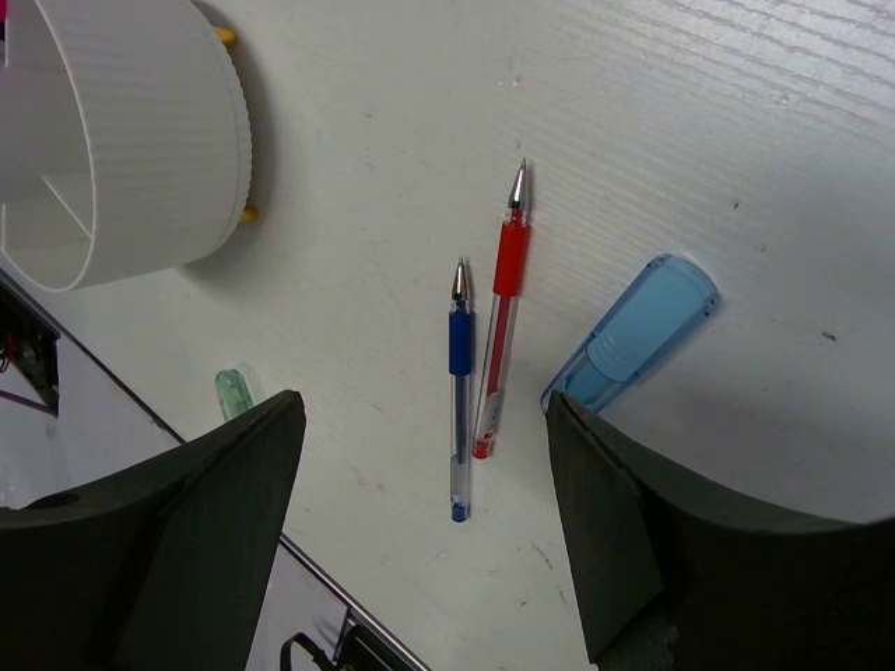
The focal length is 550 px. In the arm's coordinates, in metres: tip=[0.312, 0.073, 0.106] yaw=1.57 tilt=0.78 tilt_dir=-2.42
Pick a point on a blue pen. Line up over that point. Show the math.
Blue pen: at (457, 393)
Going straight down, the gripper lands at: (560, 321)
Offset right in the image ~ -0.047 m
Offset up in the image ~ -0.043 m
Image right, in the arm's axes = (cos(yaw), sin(yaw)) = (cos(1.57), sin(1.57)) = (0.001, 1.000)
Image up, in the arm's axes = (-sin(yaw), cos(yaw)) = (-1.000, 0.001)
Move = offset right * image right + offset up * image up = -0.047 * (0.001, 1.000) + (-0.043) * (-1.000, 0.001) = (0.043, -0.047) m
New position = tip + move = (0.312, 0.073) + (0.043, -0.047) = (0.355, 0.026) m
Length of the move = sqrt(0.043**2 + (-0.047)**2) = 0.064 m
Lined up to begin with (within 0.02 m)? 0.064 >= 0.02, so no
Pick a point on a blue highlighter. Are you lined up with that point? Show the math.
Blue highlighter: at (632, 334)
Going straight down, the gripper lands at: (560, 321)
Offset right in the image ~ 0.033 m
Offset up in the image ~ 0.003 m
Image right, in the arm's axes = (cos(yaw), sin(yaw)) = (cos(1.57), sin(1.57)) = (0.001, 1.000)
Image up, in the arm's axes = (-sin(yaw), cos(yaw)) = (-1.000, 0.001)
Move = offset right * image right + offset up * image up = 0.033 * (0.001, 1.000) + 0.003 * (-1.000, 0.001) = (-0.003, 0.033) m
New position = tip + move = (0.312, 0.073) + (-0.003, 0.033) = (0.309, 0.106) m
Length of the move = sqrt((-0.003)**2 + 0.033**2) = 0.033 m
Lined up (within 0.02 m)? 0.033 >= 0.02, so no
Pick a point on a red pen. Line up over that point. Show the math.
Red pen: at (499, 322)
Going straight down, the gripper lands at: (560, 321)
Offset right in the image ~ -0.026 m
Offset up in the image ~ -0.004 m
Image right, in the arm's axes = (cos(yaw), sin(yaw)) = (cos(1.57), sin(1.57)) = (0.001, 1.000)
Image up, in the arm's axes = (-sin(yaw), cos(yaw)) = (-1.000, 0.001)
Move = offset right * image right + offset up * image up = -0.026 * (0.001, 1.000) + (-0.004) * (-1.000, 0.001) = (0.004, -0.026) m
New position = tip + move = (0.312, 0.073) + (0.004, -0.026) = (0.316, 0.047) m
Length of the move = sqrt(0.004**2 + (-0.026)**2) = 0.026 m
Lined up to begin with (within 0.02 m)? 0.026 >= 0.02, so no
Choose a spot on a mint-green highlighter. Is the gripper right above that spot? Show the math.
Mint-green highlighter: at (234, 393)
Going straight down, the gripper lands at: (560, 321)
Offset right in the image ~ -0.223 m
Offset up in the image ~ -0.088 m
Image right, in the arm's axes = (cos(yaw), sin(yaw)) = (cos(1.57), sin(1.57)) = (0.001, 1.000)
Image up, in the arm's axes = (-sin(yaw), cos(yaw)) = (-1.000, 0.001)
Move = offset right * image right + offset up * image up = -0.223 * (0.001, 1.000) + (-0.088) * (-1.000, 0.001) = (0.088, -0.223) m
New position = tip + move = (0.312, 0.073) + (0.088, -0.223) = (0.400, -0.150) m
Length of the move = sqrt(0.088**2 + (-0.223)**2) = 0.240 m
Lined up (within 0.02 m)? 0.240 >= 0.02, so no
